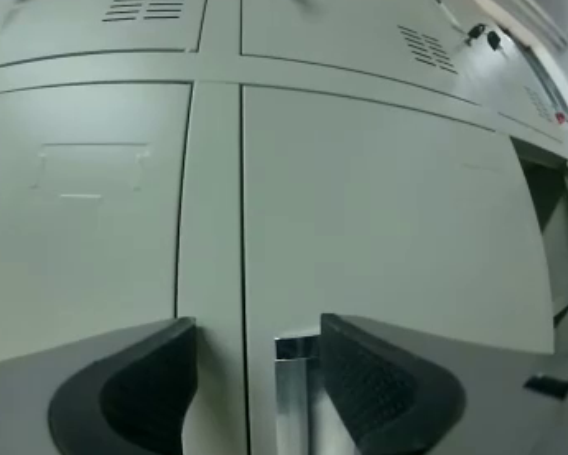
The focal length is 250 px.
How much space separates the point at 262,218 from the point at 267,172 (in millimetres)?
27

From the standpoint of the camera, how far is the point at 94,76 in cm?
11.9

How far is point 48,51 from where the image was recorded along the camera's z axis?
113 millimetres

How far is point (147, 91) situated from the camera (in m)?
0.126

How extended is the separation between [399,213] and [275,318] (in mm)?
97

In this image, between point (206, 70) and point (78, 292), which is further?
point (206, 70)

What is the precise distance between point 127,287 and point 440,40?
40.1 centimetres

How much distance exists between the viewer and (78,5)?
12.7cm

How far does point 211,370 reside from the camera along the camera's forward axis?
0.104 meters

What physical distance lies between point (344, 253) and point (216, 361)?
84 millimetres

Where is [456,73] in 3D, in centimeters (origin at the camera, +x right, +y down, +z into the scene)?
(20.0, -16.8, 22.3)

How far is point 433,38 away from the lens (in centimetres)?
23.4

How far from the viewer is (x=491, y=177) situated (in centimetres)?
18.8

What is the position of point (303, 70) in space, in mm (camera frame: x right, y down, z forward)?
(16, -114, 160)

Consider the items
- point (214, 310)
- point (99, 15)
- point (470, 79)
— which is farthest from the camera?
point (470, 79)

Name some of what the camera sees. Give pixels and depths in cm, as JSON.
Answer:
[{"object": "door handle", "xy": [298, 422], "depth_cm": 10.6}]

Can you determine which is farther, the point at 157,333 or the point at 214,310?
the point at 214,310

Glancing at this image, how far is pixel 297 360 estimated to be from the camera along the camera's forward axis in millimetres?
118
